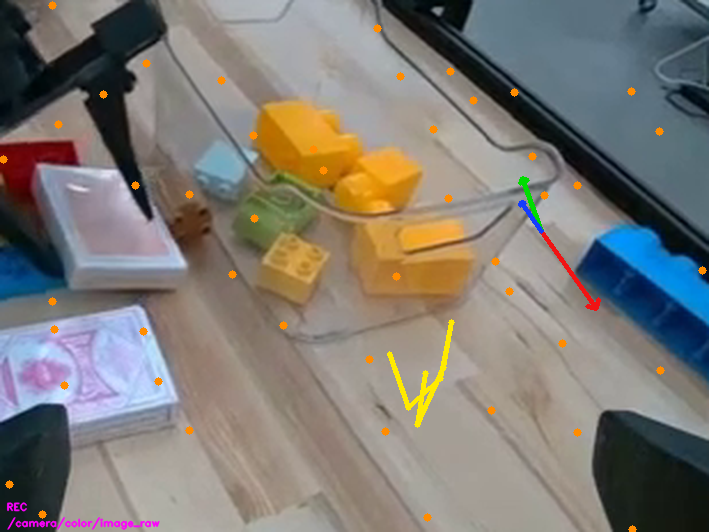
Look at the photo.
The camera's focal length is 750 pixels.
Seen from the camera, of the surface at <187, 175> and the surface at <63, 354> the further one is the surface at <187, 175>.
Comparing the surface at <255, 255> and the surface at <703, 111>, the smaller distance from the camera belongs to the surface at <255, 255>.
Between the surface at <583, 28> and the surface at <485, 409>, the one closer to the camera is the surface at <485, 409>.
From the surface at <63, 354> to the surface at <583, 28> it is 3283 mm.
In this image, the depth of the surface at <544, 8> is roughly 3328 mm.
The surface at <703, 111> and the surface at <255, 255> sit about 2938 mm from each other.
